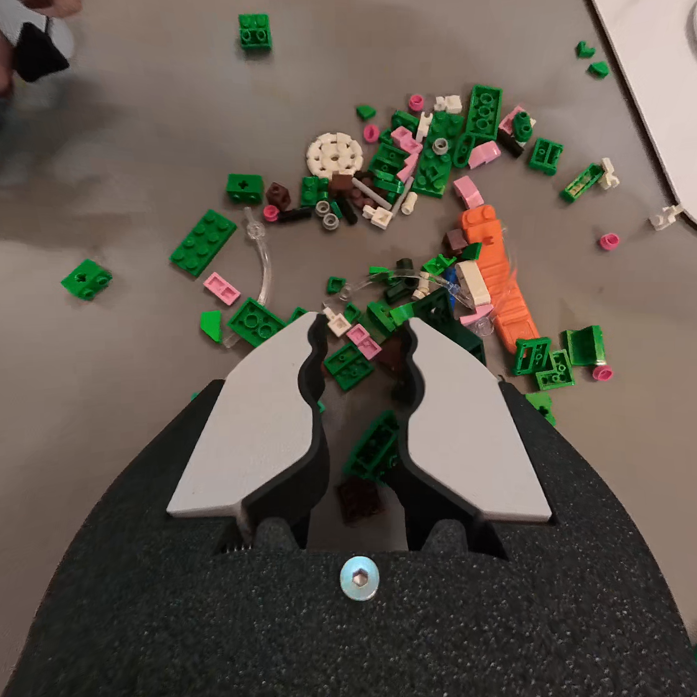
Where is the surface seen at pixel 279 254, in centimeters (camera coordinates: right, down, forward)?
(-3.3, -4.6, 16.5)

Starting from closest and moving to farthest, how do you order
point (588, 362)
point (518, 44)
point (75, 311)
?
point (588, 362) < point (75, 311) < point (518, 44)

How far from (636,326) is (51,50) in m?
0.302

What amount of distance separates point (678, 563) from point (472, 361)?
12.9cm

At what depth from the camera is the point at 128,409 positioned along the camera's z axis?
153mm

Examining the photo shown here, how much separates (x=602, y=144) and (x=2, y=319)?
0.308 m

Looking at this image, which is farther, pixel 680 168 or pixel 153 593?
pixel 680 168

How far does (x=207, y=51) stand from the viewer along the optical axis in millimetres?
192

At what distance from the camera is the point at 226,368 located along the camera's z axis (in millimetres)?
155

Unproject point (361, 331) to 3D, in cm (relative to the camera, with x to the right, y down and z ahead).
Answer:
(0.7, -0.8, 15.2)

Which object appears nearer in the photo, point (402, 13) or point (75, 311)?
point (75, 311)

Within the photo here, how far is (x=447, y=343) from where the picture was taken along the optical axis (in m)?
0.107

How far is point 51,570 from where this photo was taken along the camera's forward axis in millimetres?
141

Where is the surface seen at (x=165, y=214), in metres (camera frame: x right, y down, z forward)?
(-0.091, -0.067, 0.172)

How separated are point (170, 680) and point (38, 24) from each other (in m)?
0.253

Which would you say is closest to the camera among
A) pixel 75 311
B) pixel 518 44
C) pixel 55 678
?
pixel 55 678

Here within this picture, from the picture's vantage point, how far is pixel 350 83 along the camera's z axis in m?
0.184

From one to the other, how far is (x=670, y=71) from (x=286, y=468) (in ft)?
0.899

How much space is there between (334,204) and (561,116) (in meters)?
0.133

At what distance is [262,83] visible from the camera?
0.612 feet

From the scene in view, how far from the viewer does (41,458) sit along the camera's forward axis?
0.151m

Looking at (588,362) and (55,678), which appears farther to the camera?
(588,362)

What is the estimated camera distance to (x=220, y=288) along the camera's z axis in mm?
161
